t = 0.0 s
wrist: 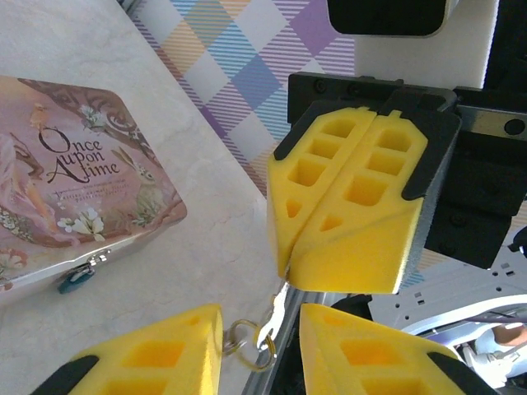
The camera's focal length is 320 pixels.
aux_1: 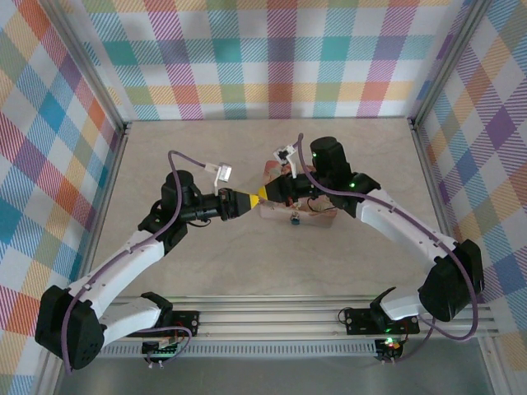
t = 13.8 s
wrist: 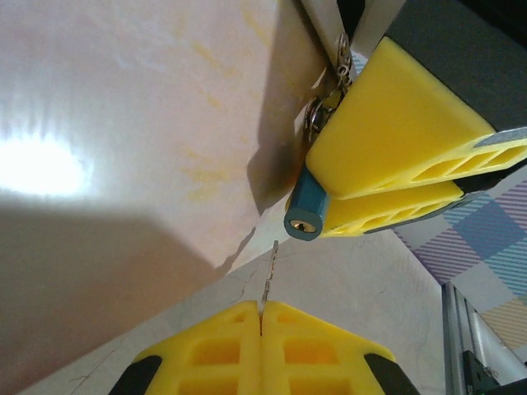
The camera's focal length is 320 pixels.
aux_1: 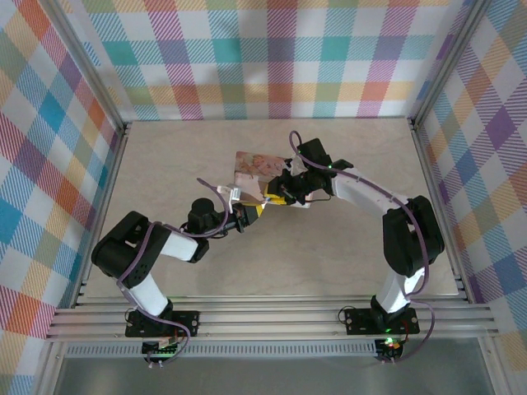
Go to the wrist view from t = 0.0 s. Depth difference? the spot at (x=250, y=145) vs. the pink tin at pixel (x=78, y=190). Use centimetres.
50.1 cm.
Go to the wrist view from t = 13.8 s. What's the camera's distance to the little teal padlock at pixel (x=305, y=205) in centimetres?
8.4 cm.
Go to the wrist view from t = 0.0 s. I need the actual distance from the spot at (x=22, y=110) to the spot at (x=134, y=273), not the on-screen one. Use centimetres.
20.1 cm.
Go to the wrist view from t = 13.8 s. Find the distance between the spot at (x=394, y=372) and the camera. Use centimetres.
5.8 cm.
